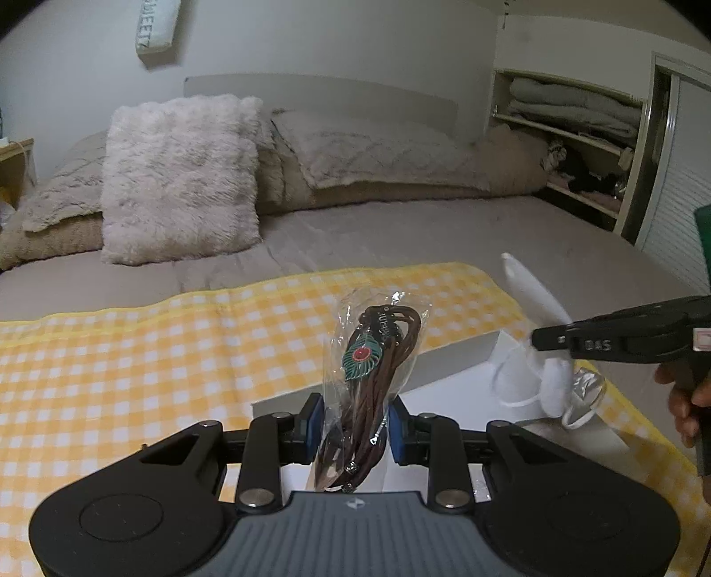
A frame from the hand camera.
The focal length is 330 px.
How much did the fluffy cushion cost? Can't tell from a photo.
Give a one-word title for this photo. Bedroom
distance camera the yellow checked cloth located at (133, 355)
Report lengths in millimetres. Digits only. 364
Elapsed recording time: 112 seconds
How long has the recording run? It has run for 112 seconds.
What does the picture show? A black gripper with blue-lined fingers holds a clear plastic packet of brown cords over a white box on a bed, while a second gripper at the right holds a white object.
